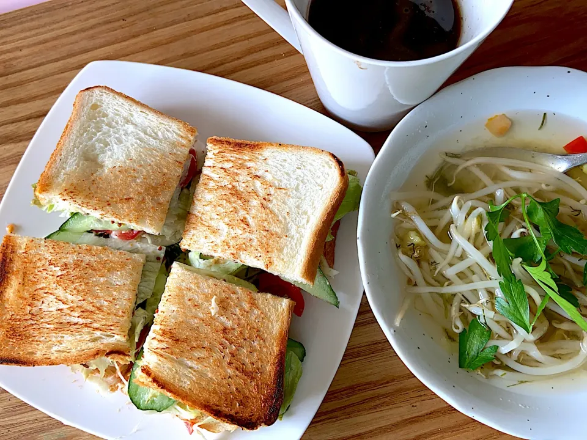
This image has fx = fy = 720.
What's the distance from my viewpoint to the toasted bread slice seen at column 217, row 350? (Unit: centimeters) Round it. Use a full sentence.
From the look of it, the toasted bread slice seen at column 217, row 350 is 32 centimeters from the camera.
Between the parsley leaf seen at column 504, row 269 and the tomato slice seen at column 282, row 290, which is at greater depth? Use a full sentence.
Between the parsley leaf seen at column 504, row 269 and the tomato slice seen at column 282, row 290, the greater distance from the camera belongs to the tomato slice.
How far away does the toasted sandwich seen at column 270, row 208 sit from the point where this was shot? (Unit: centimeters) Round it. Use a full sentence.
The camera sees the toasted sandwich seen at column 270, row 208 at a depth of 33 centimeters.
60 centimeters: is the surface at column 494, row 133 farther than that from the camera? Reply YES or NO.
NO.
